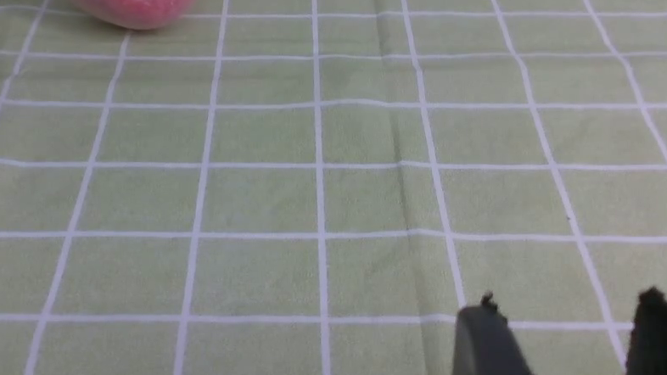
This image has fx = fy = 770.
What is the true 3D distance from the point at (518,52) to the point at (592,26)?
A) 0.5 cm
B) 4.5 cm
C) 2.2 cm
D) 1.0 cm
B) 4.5 cm
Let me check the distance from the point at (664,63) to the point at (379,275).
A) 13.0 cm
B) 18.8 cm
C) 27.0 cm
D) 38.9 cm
B) 18.8 cm
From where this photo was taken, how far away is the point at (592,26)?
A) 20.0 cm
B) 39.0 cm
B) 39.0 cm
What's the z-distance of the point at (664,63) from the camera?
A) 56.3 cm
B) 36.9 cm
B) 36.9 cm
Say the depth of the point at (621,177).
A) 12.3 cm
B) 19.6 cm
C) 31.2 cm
C) 31.2 cm
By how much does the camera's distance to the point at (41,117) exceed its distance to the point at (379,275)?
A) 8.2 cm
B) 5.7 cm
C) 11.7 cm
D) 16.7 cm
B) 5.7 cm
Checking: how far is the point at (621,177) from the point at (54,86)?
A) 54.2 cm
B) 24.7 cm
B) 24.7 cm
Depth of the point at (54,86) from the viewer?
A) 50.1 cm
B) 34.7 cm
B) 34.7 cm
